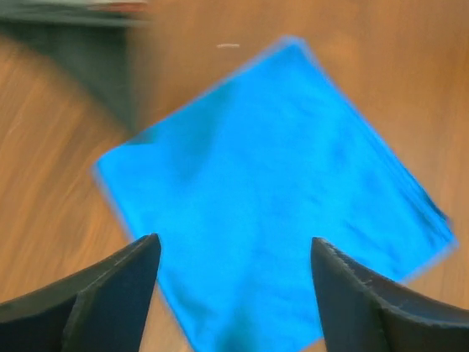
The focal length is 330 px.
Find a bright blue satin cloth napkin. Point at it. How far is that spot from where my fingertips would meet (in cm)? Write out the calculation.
Where the fingertips would meet: pixel (234, 245), depth ~ 14.8 cm
Bright blue satin cloth napkin: pixel (266, 165), depth ~ 31.3 cm
Forward = object depth - fingertip depth = 31.3 - 14.8 = 16.5 cm
Right of the fingertips ~ 2.2 cm
Down from the fingertips ~ -4.9 cm
Straight-line distance = sqrt(forward**2 + right**2 + down**2) = sqrt(16.5**2 + 2.2**2 + (-4.9)**2) = 17.4 cm
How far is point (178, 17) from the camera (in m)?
0.37
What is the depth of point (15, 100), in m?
0.36
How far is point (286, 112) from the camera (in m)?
0.32
